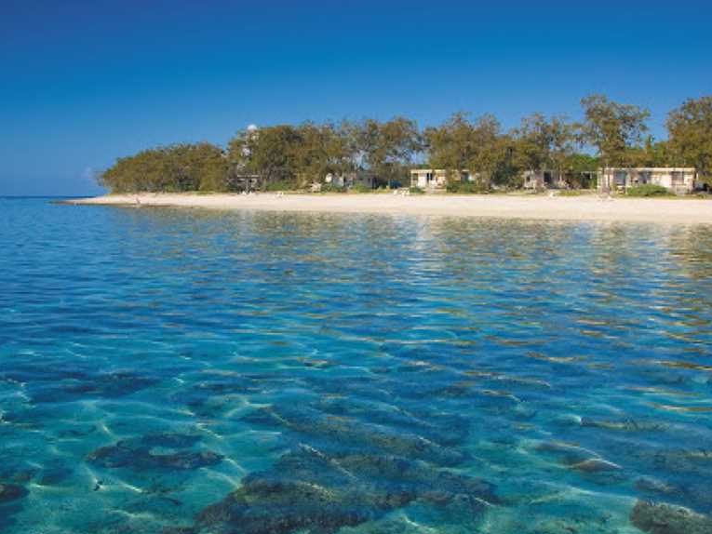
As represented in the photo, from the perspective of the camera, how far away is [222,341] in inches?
427

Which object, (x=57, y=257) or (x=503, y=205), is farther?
(x=503, y=205)

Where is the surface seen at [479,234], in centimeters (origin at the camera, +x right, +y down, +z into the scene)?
(655, -170, 3538)

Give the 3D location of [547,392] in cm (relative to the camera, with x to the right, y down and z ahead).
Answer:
(235, 154, 821)

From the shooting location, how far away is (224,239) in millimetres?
33529

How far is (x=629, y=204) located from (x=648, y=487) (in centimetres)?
5959

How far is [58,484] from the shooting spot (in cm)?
557

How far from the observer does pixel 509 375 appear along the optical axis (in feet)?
29.3

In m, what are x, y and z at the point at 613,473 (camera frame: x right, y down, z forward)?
(2.26, 1.81, 5.88)

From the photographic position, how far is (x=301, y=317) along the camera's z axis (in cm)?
1289

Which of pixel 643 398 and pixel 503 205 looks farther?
pixel 503 205

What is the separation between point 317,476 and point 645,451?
315 centimetres

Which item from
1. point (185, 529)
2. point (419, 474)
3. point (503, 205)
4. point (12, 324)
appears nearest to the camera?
point (185, 529)

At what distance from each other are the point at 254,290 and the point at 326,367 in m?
7.47

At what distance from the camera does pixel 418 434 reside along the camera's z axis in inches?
264

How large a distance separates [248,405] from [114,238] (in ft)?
98.0

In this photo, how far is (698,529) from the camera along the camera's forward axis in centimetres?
486

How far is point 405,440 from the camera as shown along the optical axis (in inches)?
257

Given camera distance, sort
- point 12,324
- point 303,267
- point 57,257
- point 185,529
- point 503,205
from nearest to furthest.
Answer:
point 185,529 → point 12,324 → point 303,267 → point 57,257 → point 503,205

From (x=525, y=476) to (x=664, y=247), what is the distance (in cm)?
2549

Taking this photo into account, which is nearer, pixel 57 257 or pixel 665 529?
pixel 665 529

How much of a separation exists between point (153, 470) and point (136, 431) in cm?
102

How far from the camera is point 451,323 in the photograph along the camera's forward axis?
12.3 m
